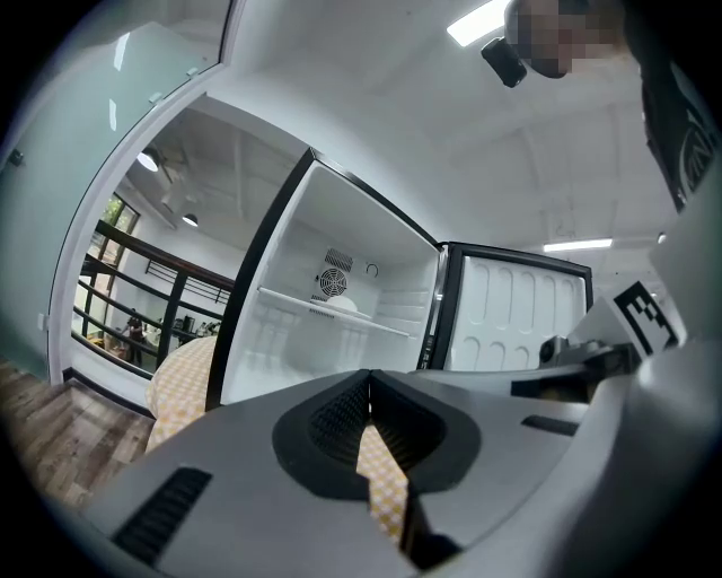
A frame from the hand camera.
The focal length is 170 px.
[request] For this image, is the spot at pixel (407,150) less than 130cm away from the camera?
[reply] No.
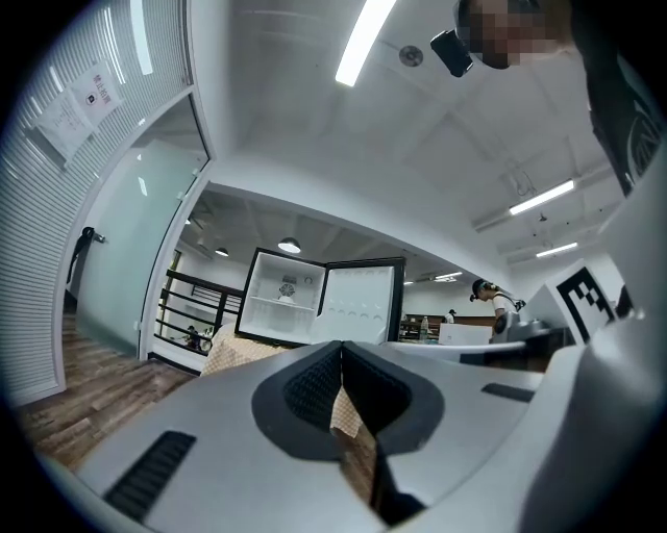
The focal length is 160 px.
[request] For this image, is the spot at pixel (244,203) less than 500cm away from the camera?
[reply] Yes.
